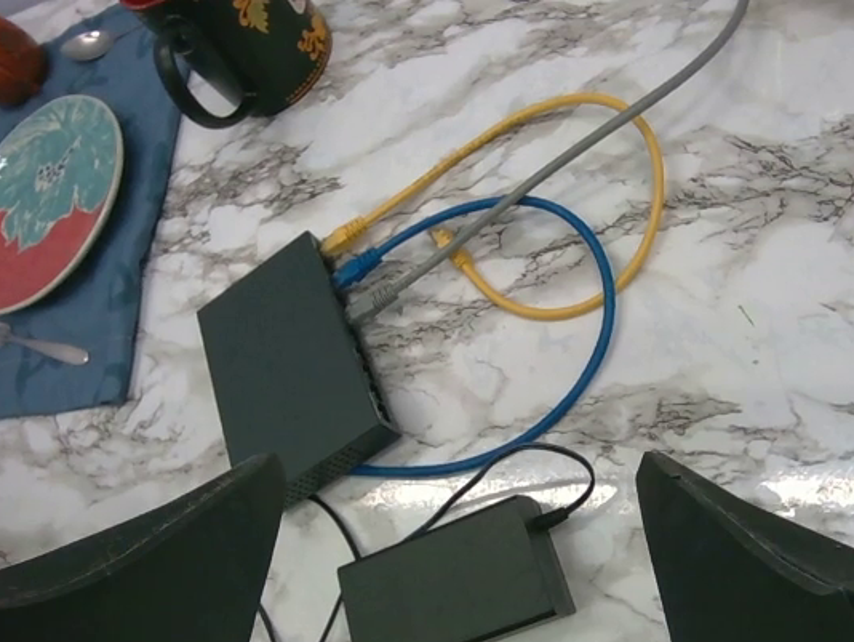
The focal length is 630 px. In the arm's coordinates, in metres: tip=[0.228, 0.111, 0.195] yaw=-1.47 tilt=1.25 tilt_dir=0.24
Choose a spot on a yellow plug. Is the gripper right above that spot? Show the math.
Yellow plug: at (440, 236)
Spot straight below the gripper: (615, 544)
Error right in the picture ≈ -0.088 m
Error up in the picture ≈ 0.186 m
Picture right, in the arm's axes = (cos(yaw), sin(yaw)) = (cos(-1.47), sin(-1.47)) = (0.101, -0.995)
Picture up, in the arm's axes = (-sin(yaw), cos(yaw)) = (0.995, 0.101)
Move = error right × picture right + error up × picture up = -0.088 × (0.101, -0.995) + 0.186 × (0.995, 0.101) = (0.176, 0.106) m
New position = tip + move = (0.228, 0.111) + (0.176, 0.106) = (0.404, 0.217) m
Distance to move = √(0.176² + 0.106²) = 0.205 m
Lined up (within 0.02 m)? 0.205 ≥ 0.02, so no
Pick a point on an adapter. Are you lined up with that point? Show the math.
Adapter: at (475, 580)
Spot straight below the gripper: (615, 544)
Error right in the picture ≈ -0.059 m
Error up in the picture ≈ -0.017 m
Picture right, in the arm's axes = (cos(yaw), sin(yaw)) = (cos(-1.47), sin(-1.47)) = (0.101, -0.995)
Picture up, in the arm's axes = (-sin(yaw), cos(yaw)) = (0.995, 0.101)
Move = error right × picture right + error up × picture up = -0.059 × (0.101, -0.995) + (-0.017) × (0.995, 0.101) = (-0.023, 0.057) m
New position = tip + move = (0.228, 0.111) + (-0.023, 0.057) = (0.205, 0.168) m
Distance to move = √((-0.023)² + 0.057²) = 0.061 m
Lined up (within 0.02 m)? 0.061 ≥ 0.02, so no
